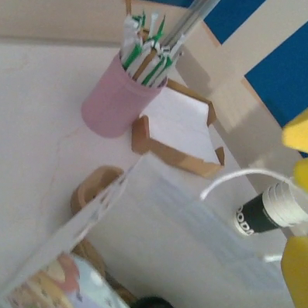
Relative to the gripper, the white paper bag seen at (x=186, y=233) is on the right.
